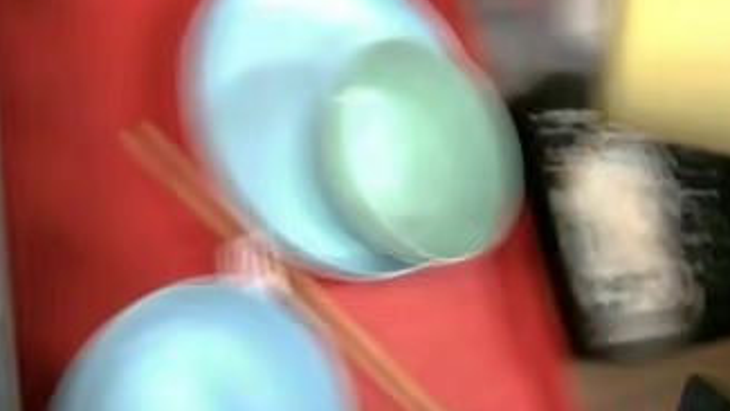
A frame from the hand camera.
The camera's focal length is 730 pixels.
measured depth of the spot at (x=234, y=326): 318 mm
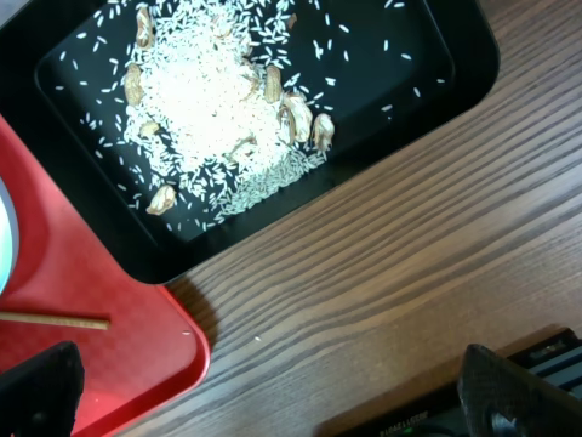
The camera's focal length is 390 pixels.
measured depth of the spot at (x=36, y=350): 346 mm
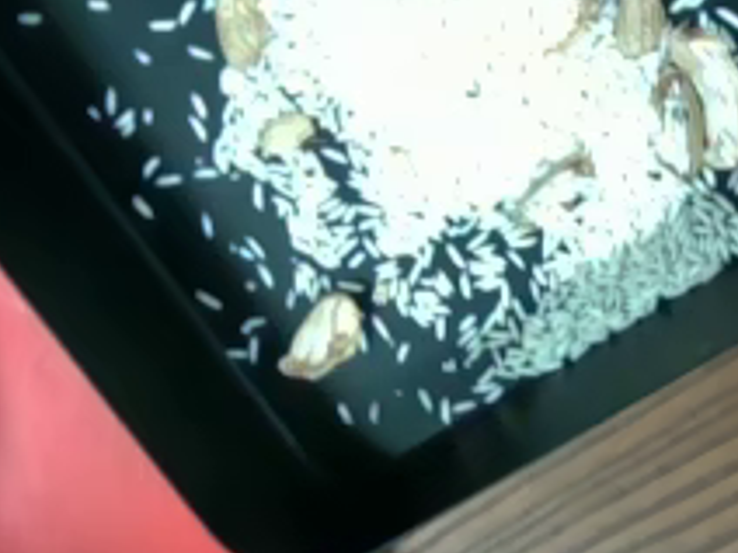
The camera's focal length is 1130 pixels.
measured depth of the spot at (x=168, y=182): 313 mm
